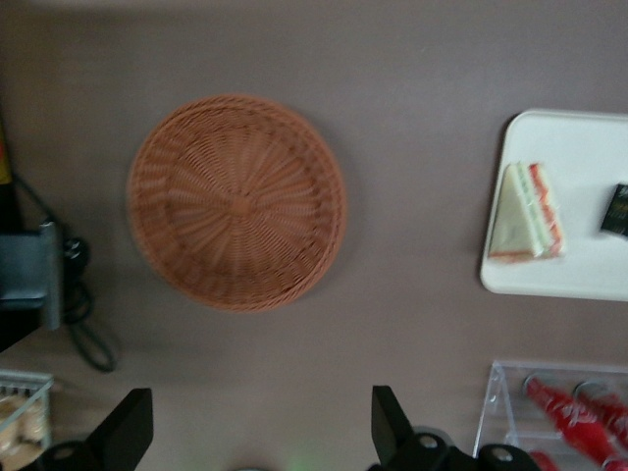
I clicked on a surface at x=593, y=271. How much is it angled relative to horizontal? 0 degrees.
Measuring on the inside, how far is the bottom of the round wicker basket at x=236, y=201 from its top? 1.8 in.
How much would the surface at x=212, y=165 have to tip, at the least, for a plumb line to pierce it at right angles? 3 degrees.
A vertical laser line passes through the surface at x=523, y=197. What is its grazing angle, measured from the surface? 77 degrees.
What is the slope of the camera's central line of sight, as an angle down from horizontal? 76 degrees.
